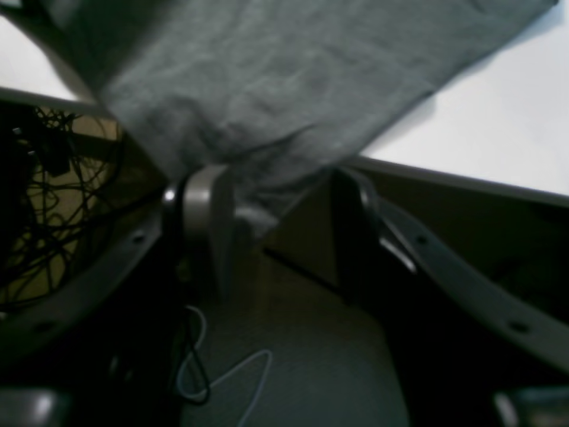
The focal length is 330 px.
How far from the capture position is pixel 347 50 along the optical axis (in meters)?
0.137

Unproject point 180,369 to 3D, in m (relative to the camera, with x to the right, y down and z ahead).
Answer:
(-0.254, 0.381, 0.780)

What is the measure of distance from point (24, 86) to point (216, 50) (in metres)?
0.074

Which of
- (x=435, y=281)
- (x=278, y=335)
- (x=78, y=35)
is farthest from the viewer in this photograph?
(x=278, y=335)

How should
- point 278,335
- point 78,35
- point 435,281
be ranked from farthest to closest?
point 278,335 → point 78,35 → point 435,281

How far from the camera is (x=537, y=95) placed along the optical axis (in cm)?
15.0

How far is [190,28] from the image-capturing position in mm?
128

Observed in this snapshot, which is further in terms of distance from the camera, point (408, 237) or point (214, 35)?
point (214, 35)

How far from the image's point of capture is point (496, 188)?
13.7 centimetres

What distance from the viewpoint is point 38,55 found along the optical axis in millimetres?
122

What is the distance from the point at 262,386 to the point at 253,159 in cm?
80.9

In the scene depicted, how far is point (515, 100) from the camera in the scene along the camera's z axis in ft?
0.485

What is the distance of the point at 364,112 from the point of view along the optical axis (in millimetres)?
130

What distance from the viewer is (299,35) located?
13.5 centimetres

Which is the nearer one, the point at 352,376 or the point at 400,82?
the point at 400,82

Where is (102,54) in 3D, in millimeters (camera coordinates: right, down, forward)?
(-67, -59, 118)

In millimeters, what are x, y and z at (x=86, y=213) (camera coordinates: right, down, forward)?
(-564, 1, 906)

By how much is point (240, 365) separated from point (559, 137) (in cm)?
80.9

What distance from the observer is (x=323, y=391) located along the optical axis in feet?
2.675

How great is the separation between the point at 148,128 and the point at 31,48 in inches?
2.38

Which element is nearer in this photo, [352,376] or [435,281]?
[435,281]

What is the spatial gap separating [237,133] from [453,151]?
0.088 m

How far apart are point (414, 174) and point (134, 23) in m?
0.125
